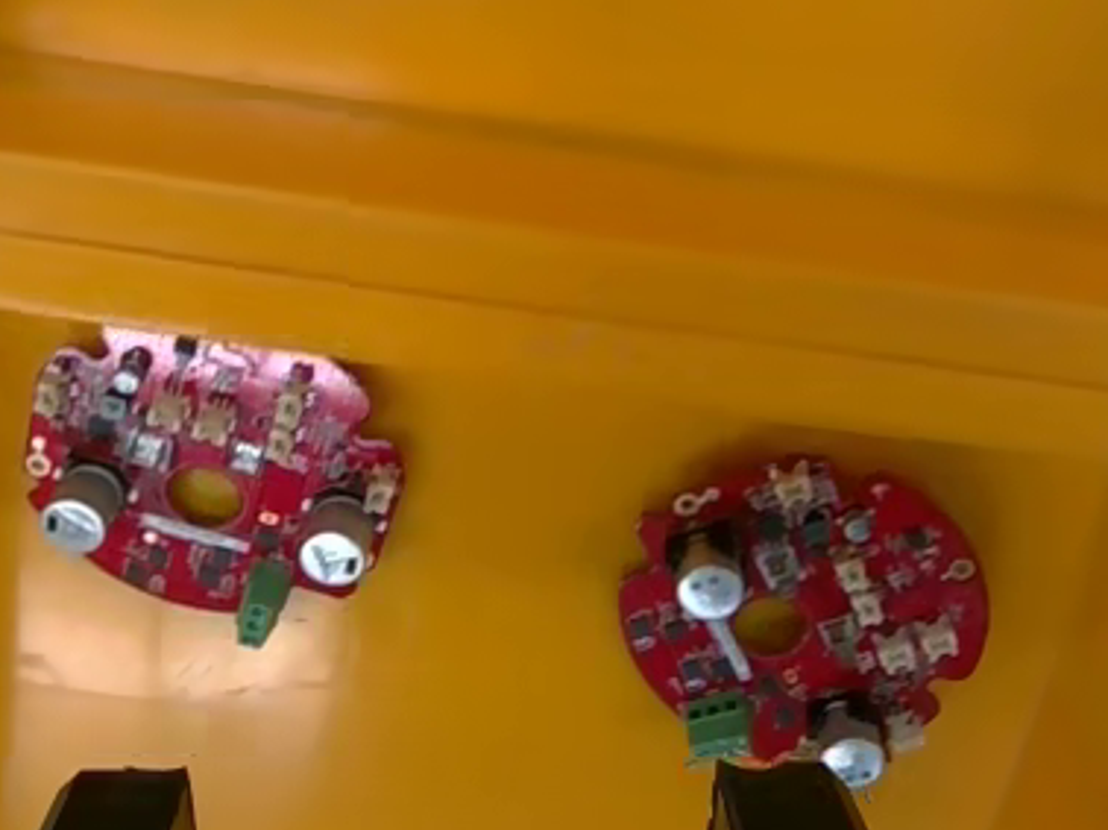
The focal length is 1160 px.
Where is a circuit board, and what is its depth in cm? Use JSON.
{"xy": [825, 590], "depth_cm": 29.0}
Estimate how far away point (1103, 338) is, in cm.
21.1
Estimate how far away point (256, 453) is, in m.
0.279
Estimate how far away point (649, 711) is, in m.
0.315
